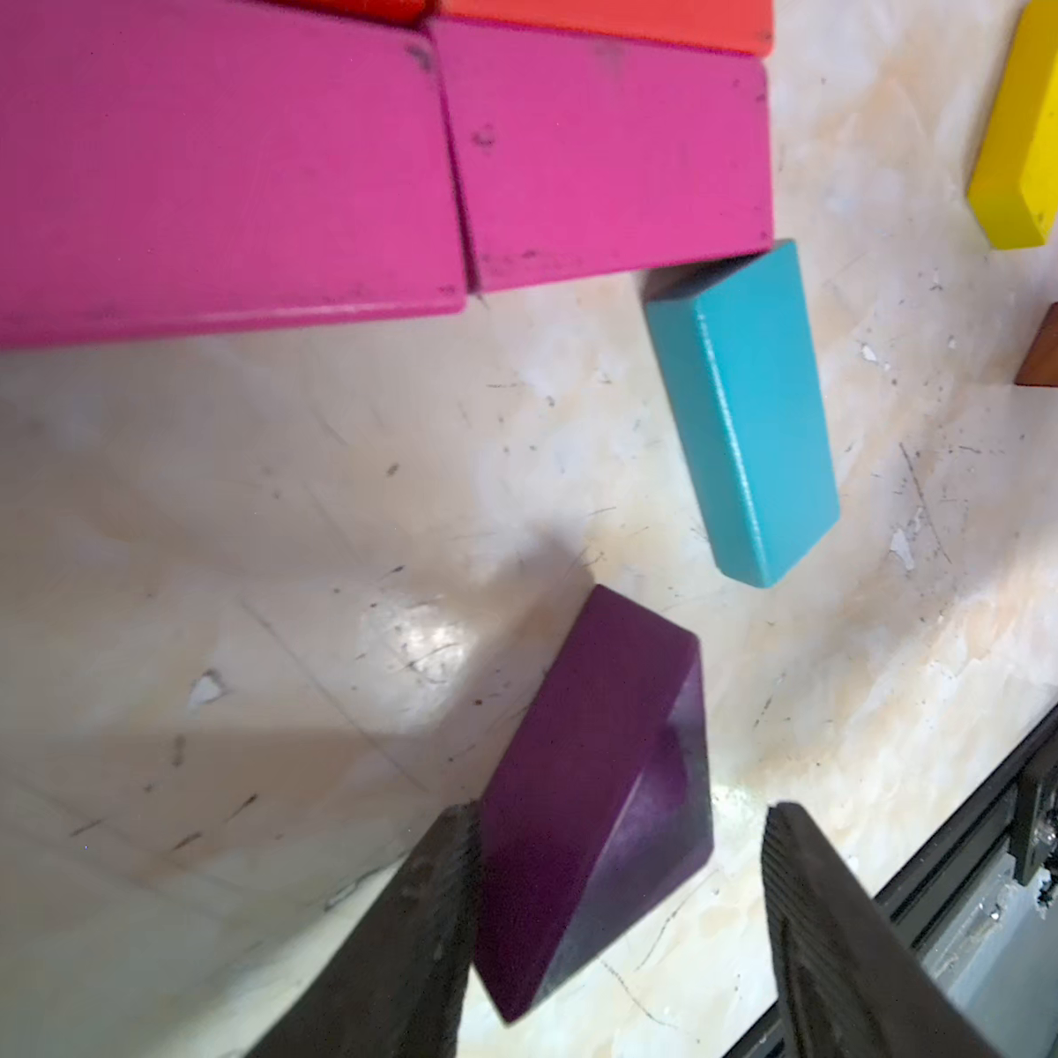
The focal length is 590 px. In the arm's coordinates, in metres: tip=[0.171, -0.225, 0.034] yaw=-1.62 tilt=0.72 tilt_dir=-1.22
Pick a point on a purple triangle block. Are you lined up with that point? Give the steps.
Purple triangle block: at (586, 789)
Going straight down, the gripper lands at: (613, 842)
Offset right in the image ≈ -0.002 m
Offset up in the image ≈ 0.007 m
Image right, in the arm's axes = (cos(yaw), sin(yaw)) = (cos(-1.62), sin(-1.62)) = (-0.049, -0.999)
Image up, in the arm's axes = (-sin(yaw), cos(yaw)) = (0.999, -0.049)
Move = offset right × image right + offset up × image up = -0.002 × (-0.049, -0.999) + 0.007 × (0.999, -0.049) = (0.007, 0.002) m
New position = tip + move = (0.171, -0.225) + (0.007, 0.002) = (0.178, -0.223) m
Length of the move = √(0.007² + 0.002²) = 0.007 m
Lined up (within 0.02 m)? 0.007 < 0.02, so yes
